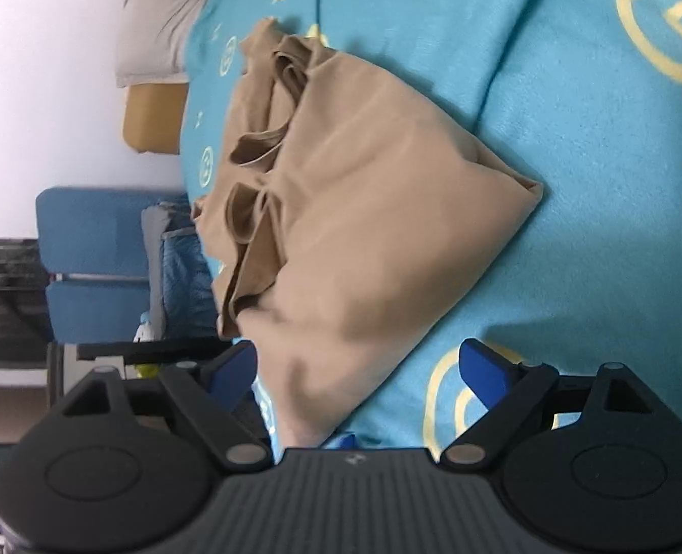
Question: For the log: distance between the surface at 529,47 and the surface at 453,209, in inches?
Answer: Roughly 3.4 in in a straight line.

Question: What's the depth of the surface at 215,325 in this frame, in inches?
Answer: Depth: 48.5 in.

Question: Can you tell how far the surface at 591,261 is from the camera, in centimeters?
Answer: Looks like 12.2 cm.

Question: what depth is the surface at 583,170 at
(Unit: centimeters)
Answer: I'd estimate 12.1 cm.

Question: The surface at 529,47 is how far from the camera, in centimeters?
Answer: I'd estimate 13.2 cm.

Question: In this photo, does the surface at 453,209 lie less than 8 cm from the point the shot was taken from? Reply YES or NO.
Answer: NO

